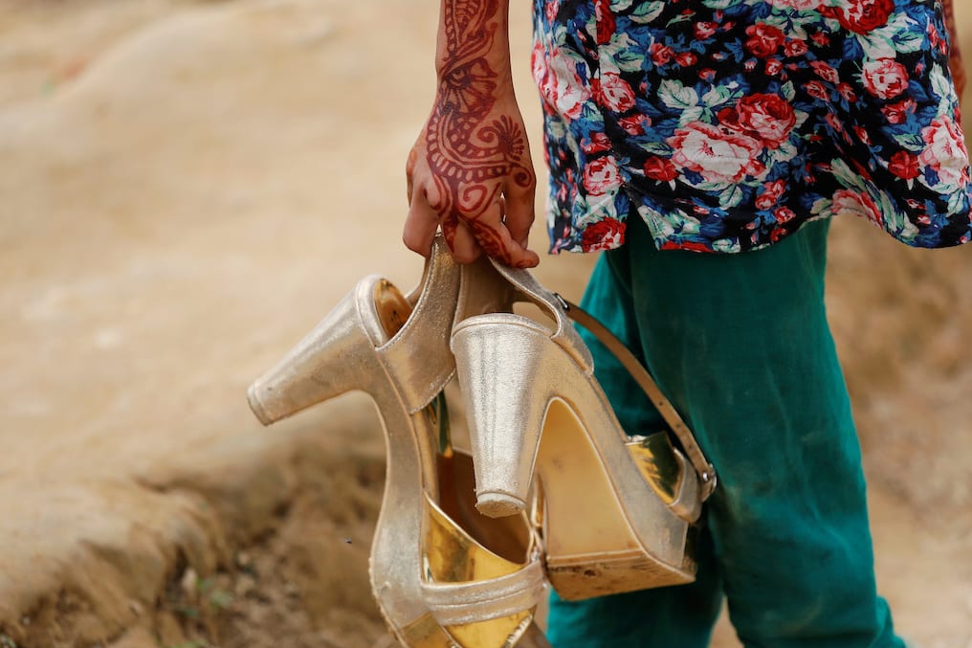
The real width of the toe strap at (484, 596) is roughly 0.024 m.
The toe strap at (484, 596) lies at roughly 1.111 m from the camera.
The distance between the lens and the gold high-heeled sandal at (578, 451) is 1.141 m.
